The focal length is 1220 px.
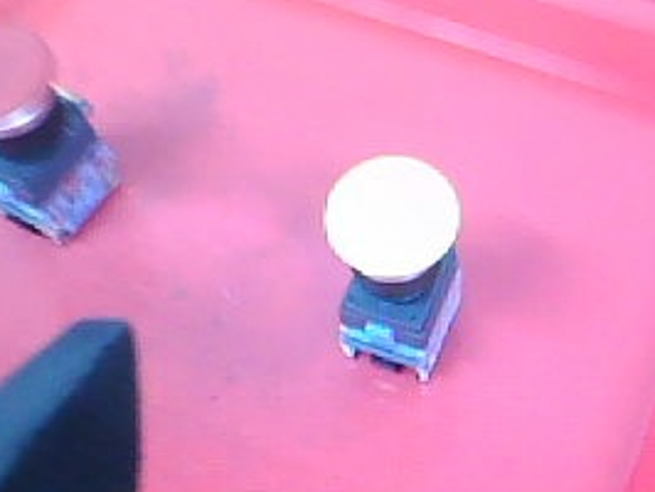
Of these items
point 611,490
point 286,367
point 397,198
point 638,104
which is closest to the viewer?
point 397,198

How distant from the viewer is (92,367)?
0.352 ft

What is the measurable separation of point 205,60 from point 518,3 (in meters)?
0.12

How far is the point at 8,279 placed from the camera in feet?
1.46

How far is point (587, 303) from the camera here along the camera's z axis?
0.42 meters

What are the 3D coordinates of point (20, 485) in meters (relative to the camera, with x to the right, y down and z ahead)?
(-0.021, 0.016, 0.090)

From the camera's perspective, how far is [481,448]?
1.299 feet

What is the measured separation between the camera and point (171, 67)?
1.592 ft

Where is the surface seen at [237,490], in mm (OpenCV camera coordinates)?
(-27, 75, 398)

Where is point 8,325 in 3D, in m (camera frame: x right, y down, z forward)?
(-0.105, 0.026, 0.434)

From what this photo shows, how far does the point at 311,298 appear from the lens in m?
0.43

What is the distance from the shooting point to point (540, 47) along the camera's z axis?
18.38 inches

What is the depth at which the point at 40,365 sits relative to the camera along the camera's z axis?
106mm

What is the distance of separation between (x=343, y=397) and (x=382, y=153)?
96 mm

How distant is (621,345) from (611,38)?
0.12m

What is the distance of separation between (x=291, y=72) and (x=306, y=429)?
0.480 feet

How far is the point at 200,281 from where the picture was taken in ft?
1.43

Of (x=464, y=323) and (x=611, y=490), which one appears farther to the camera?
(x=464, y=323)

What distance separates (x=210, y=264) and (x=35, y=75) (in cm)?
9.1

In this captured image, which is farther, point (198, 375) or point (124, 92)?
point (124, 92)

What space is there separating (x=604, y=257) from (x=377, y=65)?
0.12 metres

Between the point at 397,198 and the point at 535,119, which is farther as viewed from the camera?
the point at 535,119

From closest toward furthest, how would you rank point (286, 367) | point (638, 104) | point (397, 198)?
point (397, 198) → point (286, 367) → point (638, 104)
